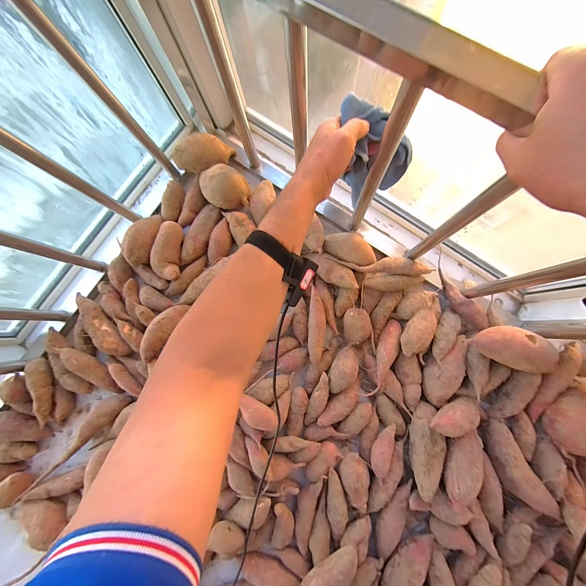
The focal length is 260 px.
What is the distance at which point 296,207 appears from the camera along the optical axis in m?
0.301

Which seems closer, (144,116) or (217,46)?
(217,46)

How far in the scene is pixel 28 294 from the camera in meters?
0.550

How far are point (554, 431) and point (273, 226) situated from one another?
22.61 inches

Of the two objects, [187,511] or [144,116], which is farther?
[144,116]

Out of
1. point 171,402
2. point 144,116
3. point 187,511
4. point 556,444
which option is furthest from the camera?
point 144,116

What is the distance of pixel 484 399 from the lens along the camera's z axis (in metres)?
0.506

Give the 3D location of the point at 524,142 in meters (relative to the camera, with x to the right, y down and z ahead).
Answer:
(0.171, -0.112, 0.192)

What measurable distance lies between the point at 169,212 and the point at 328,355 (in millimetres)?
451

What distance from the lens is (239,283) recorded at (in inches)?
10.24

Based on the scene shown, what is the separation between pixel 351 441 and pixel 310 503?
0.126 metres

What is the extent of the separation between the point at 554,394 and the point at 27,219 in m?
0.988

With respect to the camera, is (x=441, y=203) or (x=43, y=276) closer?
(x=441, y=203)

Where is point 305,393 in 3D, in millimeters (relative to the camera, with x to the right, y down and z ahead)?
(23, 189, 488)

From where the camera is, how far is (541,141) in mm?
178

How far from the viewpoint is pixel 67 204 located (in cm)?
50.0

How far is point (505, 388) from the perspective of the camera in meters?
0.479

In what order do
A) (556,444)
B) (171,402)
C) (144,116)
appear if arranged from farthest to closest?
(144,116), (556,444), (171,402)

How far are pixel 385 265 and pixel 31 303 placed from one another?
747 mm

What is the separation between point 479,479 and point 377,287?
13.94 inches

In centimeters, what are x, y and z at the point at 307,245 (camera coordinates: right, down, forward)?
(2.8, -9.3, 50.5)

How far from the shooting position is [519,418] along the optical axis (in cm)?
47.4

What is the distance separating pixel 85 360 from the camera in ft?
1.661
